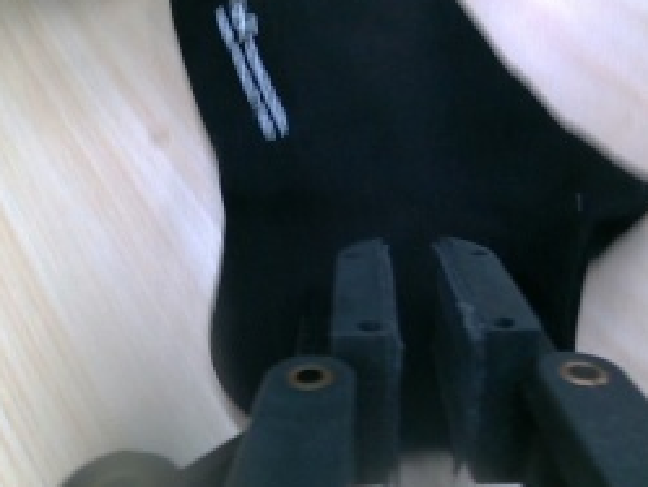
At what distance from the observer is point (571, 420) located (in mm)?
56

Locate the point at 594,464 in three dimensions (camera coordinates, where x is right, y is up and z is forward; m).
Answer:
(0.025, -0.020, 0.049)

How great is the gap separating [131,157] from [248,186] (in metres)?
0.037

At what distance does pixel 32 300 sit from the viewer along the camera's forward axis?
0.435ft

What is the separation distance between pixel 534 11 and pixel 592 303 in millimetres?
101

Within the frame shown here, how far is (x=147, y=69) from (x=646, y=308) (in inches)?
5.80

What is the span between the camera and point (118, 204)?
14.5cm

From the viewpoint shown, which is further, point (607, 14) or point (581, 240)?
point (607, 14)

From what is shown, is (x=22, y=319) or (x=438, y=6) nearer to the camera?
(x=22, y=319)

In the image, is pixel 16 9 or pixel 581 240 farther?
pixel 16 9

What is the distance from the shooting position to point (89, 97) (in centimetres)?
16.5

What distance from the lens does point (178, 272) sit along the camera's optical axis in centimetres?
13.3

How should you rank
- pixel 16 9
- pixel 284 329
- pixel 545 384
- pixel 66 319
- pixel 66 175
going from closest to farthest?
pixel 545 384, pixel 284 329, pixel 66 319, pixel 66 175, pixel 16 9

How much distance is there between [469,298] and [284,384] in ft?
0.096

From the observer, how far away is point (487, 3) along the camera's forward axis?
174mm

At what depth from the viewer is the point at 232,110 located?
0.155 m

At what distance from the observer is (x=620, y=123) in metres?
0.145

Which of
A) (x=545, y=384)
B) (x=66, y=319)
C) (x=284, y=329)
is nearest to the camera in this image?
(x=545, y=384)

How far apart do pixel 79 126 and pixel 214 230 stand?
0.184 feet

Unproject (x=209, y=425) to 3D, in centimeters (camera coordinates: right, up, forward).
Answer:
(-2.3, -3.6, 11.4)

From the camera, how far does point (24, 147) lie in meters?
0.157

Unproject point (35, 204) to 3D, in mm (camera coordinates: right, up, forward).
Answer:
(-72, 10, 147)

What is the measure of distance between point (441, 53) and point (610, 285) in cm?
8.0
